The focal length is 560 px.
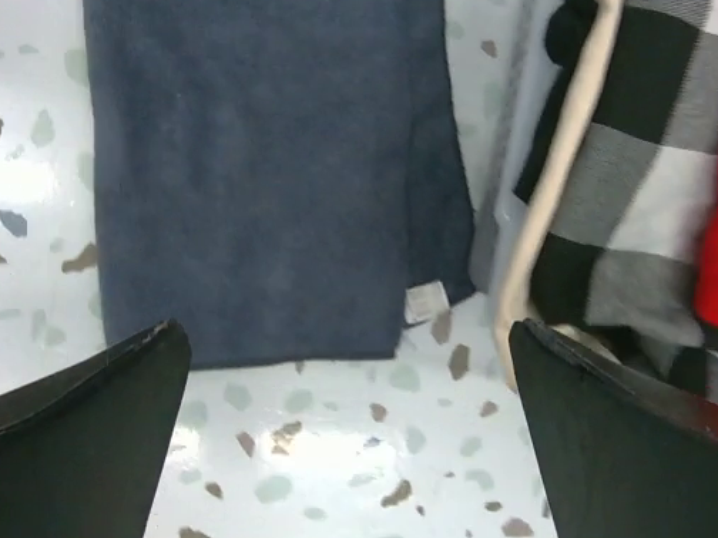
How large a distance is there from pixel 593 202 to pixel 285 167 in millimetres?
149

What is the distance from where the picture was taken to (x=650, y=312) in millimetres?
190

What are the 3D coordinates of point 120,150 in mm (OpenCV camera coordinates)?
(-113, -56, 263)

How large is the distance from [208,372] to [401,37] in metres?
0.202

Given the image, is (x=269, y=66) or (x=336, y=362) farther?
(x=336, y=362)

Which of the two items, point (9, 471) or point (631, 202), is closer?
point (9, 471)

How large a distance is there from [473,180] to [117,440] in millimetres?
250

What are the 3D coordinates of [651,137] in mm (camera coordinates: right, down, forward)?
(100, -45, 190)

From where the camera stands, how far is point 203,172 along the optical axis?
0.272 meters

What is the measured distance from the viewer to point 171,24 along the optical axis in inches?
10.45

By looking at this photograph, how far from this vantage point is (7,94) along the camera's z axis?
255mm

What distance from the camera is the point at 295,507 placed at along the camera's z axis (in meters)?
0.299

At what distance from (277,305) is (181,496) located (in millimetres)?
108

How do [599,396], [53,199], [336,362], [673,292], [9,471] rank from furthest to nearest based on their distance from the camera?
[336,362] > [53,199] > [673,292] > [599,396] > [9,471]

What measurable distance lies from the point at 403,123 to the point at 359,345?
120 millimetres

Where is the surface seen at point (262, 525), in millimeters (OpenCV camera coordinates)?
(-51, 135, 295)

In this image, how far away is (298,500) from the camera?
300mm

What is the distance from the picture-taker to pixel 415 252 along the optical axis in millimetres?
303

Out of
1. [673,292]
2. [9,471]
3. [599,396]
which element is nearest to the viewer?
[9,471]

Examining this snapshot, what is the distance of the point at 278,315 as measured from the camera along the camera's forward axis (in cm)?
28.6

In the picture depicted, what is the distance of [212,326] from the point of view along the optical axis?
27.7 cm

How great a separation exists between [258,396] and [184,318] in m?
0.057

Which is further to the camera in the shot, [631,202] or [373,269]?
[373,269]
